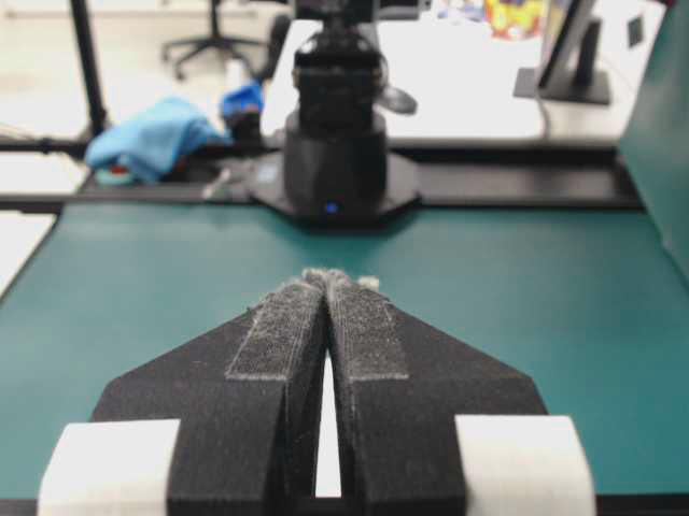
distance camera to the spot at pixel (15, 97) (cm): 318.9
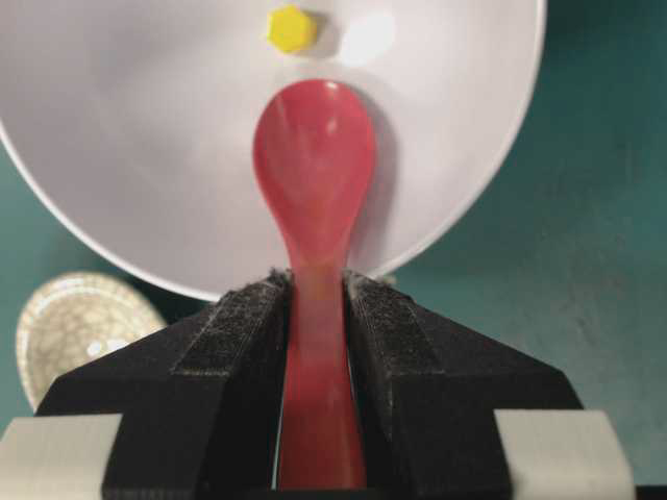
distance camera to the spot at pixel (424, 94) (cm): 21.3
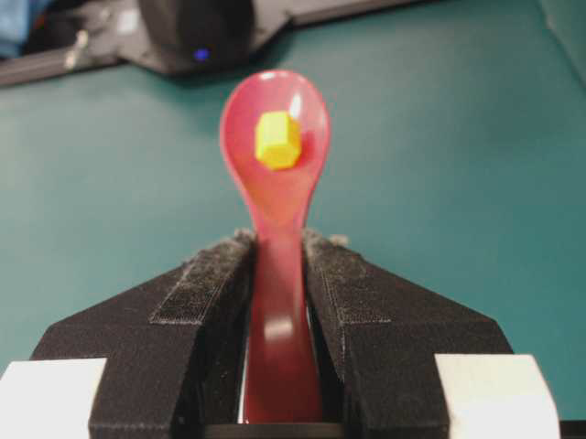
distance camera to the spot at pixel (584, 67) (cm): 60.1
